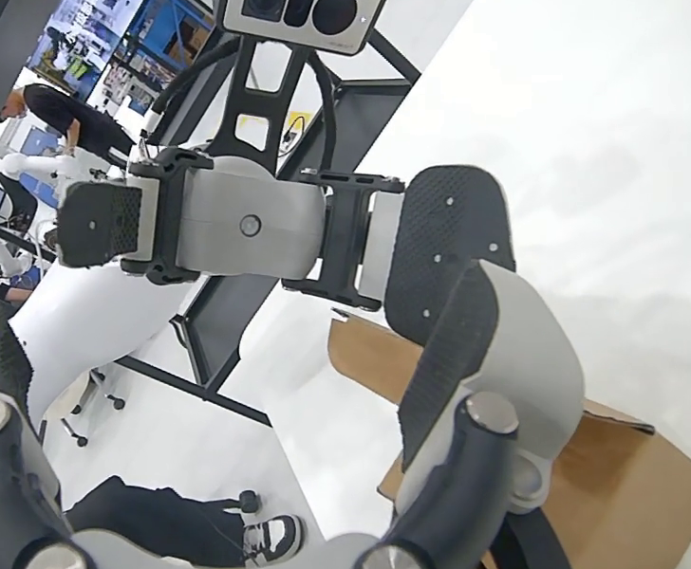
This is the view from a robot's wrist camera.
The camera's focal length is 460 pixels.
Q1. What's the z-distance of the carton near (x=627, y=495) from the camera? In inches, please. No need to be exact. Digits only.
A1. 7

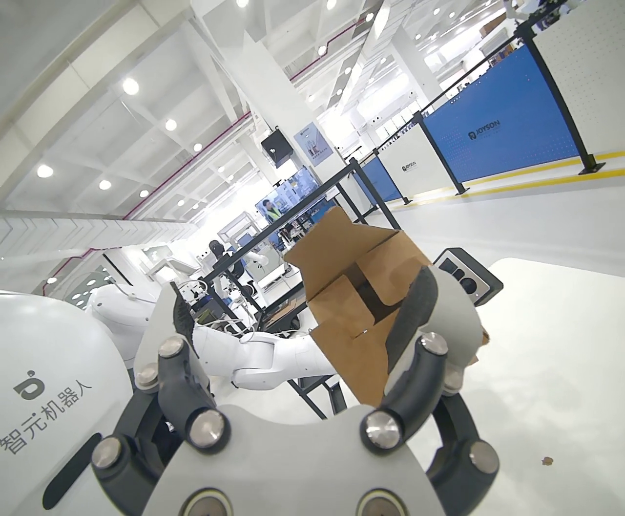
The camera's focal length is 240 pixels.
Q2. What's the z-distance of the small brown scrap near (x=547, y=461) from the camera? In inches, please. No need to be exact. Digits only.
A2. 11

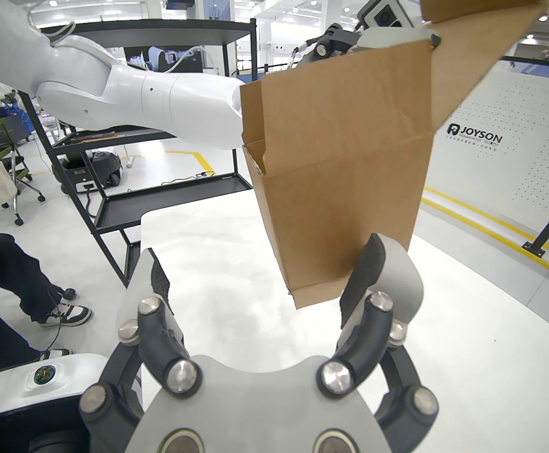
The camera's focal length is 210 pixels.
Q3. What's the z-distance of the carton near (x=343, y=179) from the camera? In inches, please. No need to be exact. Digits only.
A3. 4

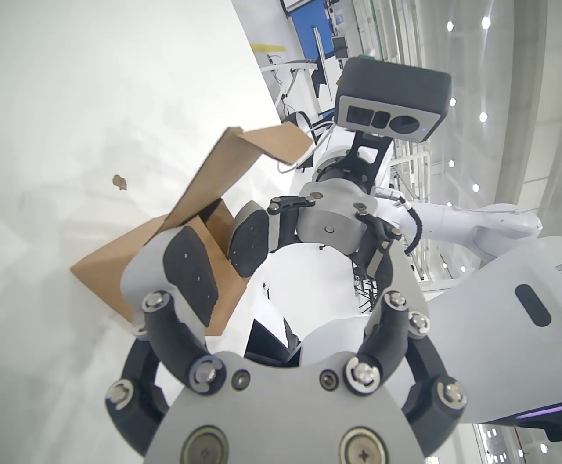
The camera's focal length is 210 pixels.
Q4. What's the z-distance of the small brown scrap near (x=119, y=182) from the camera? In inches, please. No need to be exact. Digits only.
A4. 7

